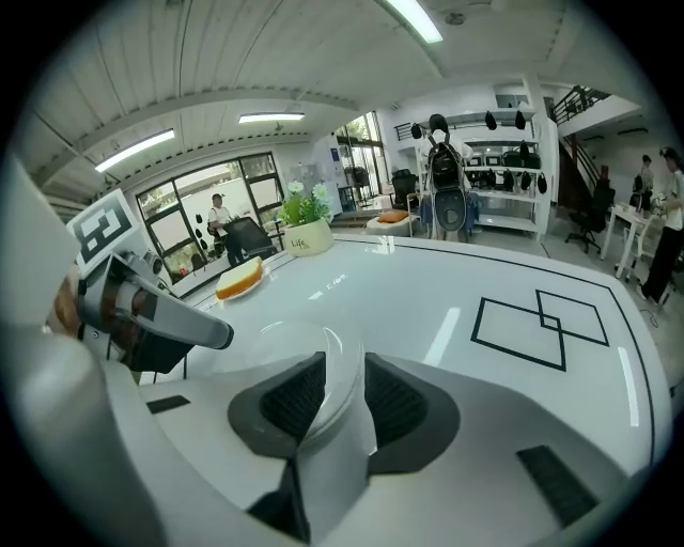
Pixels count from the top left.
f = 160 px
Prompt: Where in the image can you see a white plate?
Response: (283, 347)

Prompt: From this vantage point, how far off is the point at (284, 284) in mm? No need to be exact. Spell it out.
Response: two hundred ninety-eight millimetres

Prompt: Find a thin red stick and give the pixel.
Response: no thin red stick visible

